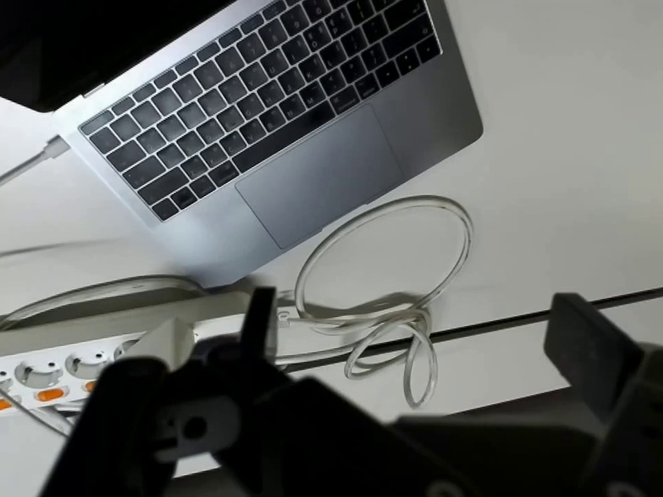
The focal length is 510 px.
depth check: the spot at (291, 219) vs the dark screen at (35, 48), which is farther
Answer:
The spot at (291, 219)
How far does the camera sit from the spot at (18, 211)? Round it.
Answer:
About 0.41 m
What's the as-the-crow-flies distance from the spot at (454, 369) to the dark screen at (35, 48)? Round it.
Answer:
About 0.58 m
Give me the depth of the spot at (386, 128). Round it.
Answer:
About 0.45 m
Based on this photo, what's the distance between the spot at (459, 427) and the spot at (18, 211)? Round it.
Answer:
About 0.42 m
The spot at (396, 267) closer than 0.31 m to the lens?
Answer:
No
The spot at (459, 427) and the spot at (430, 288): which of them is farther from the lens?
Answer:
The spot at (430, 288)
